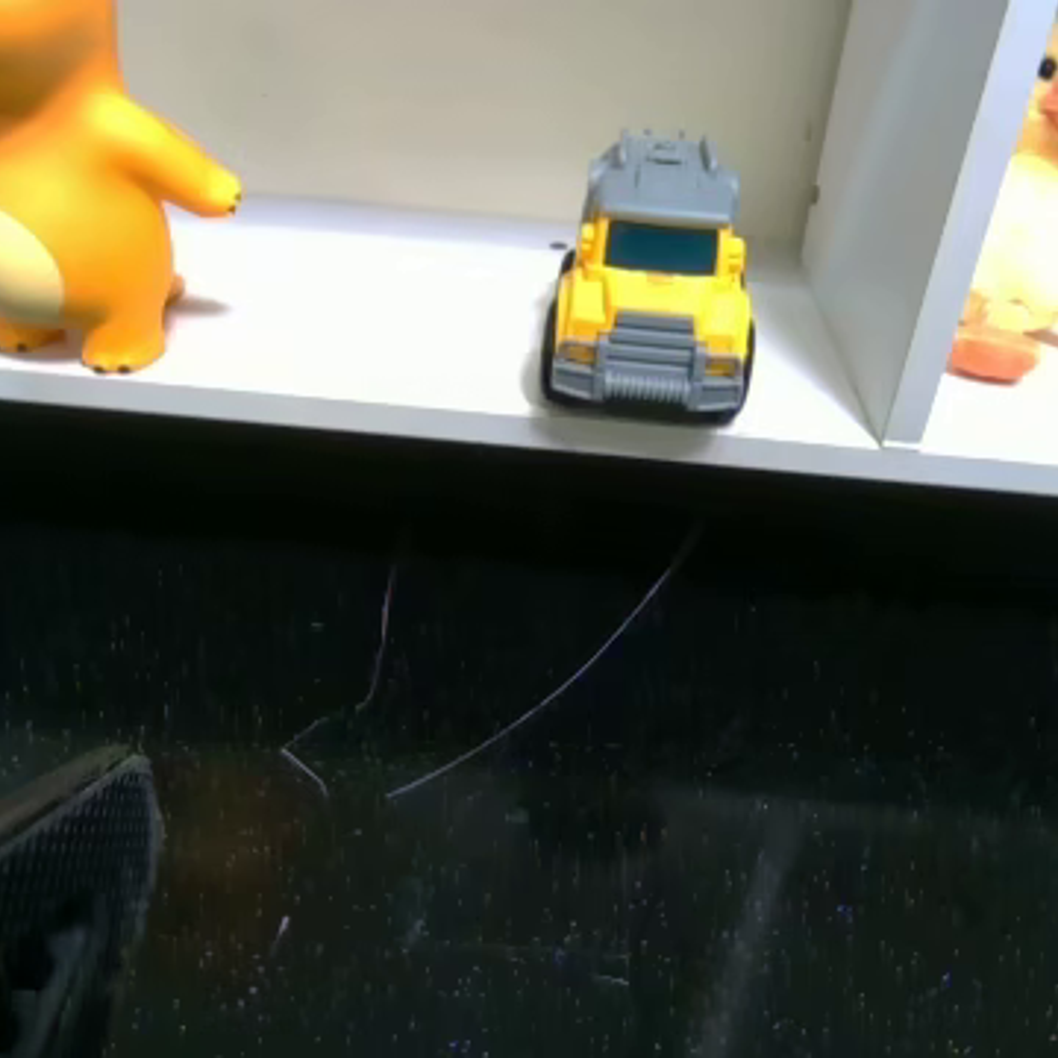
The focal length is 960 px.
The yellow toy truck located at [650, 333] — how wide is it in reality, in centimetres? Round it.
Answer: 6 centimetres.
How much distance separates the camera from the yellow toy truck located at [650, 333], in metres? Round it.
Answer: 0.27 metres.
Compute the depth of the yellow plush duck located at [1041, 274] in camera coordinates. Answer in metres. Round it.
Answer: 0.34 metres.
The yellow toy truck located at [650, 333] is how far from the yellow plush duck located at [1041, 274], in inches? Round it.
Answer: 6 inches.
